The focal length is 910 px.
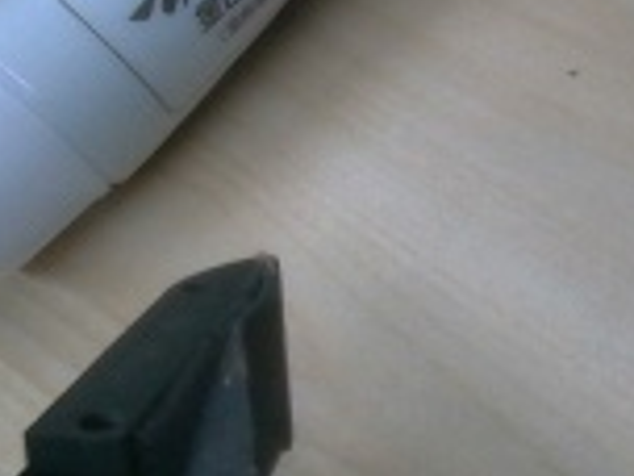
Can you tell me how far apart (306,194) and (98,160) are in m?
0.030

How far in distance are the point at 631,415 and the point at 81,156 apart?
80mm

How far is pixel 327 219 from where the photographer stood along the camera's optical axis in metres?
0.138

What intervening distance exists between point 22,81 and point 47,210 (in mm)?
17

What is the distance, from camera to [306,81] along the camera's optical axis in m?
0.149

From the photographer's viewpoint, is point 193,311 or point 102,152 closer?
point 193,311

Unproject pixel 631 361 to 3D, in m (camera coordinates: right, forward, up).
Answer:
(0.042, 0.116, -0.017)

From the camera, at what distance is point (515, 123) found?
0.446 feet

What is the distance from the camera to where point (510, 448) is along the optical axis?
0.116 metres

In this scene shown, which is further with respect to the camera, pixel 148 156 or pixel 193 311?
pixel 148 156

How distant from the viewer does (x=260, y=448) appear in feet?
0.286

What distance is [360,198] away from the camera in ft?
0.452

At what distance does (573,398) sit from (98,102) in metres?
0.073

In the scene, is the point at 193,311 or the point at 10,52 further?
the point at 10,52

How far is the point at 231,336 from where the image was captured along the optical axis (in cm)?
8.1

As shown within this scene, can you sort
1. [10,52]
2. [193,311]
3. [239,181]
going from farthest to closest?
[239,181] > [10,52] > [193,311]

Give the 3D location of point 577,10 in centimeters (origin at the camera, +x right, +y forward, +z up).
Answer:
(4.2, 14.1, 3.7)

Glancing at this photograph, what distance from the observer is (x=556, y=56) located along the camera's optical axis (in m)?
0.139

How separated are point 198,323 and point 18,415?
0.220 feet

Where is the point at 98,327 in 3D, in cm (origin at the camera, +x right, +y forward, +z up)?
(-3.0, 14.0, -1.3)

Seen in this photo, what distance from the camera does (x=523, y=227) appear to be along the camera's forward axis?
0.128 m

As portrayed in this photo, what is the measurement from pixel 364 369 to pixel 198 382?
0.055m

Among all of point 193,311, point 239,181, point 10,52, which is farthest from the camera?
point 239,181
